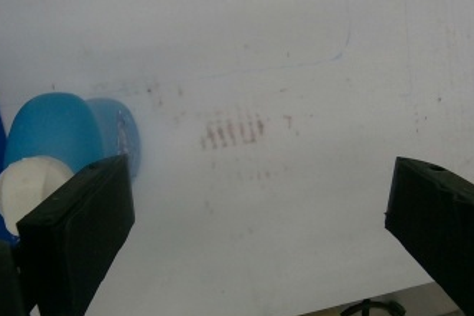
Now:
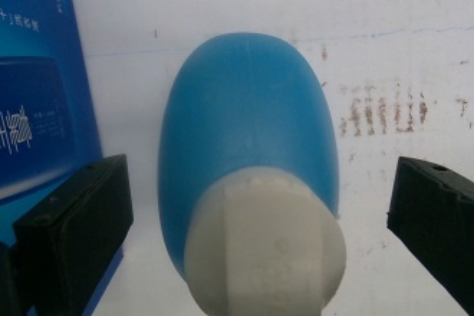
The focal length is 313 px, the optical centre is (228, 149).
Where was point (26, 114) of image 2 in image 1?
out of view
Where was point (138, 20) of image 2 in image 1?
[39, 78]
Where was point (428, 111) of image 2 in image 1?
[264, 126]
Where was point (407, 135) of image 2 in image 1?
[252, 145]
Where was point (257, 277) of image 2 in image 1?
[14, 195]
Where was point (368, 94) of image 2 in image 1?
[217, 117]
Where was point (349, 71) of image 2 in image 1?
[201, 102]
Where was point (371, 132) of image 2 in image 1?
[224, 145]
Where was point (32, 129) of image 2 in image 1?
out of view
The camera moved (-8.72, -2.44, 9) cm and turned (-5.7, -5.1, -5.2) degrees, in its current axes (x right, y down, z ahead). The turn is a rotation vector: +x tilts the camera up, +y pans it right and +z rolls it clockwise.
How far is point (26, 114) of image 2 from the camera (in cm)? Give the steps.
In image 1: out of view, so can't triangulate
Estimated depth ~ 14.8 cm
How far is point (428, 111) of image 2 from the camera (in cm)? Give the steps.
In image 1: (264, 126)
Lens distortion: small
Without the rotation = (264, 126) rotated by (5.7, 5.1, 5.2) degrees = (297, 99)
Disparity in x = 297 - 428 = -131 px
Pixels from centre = 297 - 228 = 69 px
Depth = (focal length * move right - pixels from centre * move ahead) / disparity = (313 * (-8.72) - 69 * 9) / (-131) = (-2729.36 - 621) / (-131) = -3350.36 / (-131) = 25.6 cm
